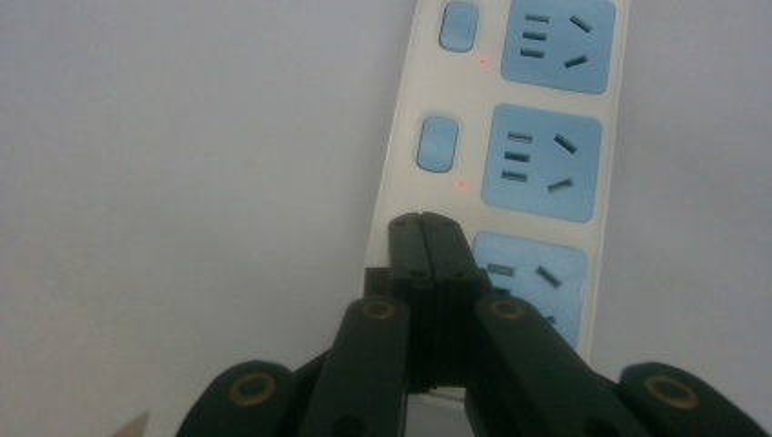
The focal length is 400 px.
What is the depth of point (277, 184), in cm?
15.8
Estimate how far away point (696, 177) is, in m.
0.15
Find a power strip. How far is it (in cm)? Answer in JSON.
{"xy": [499, 153], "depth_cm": 12.7}
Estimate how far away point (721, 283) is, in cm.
14.6
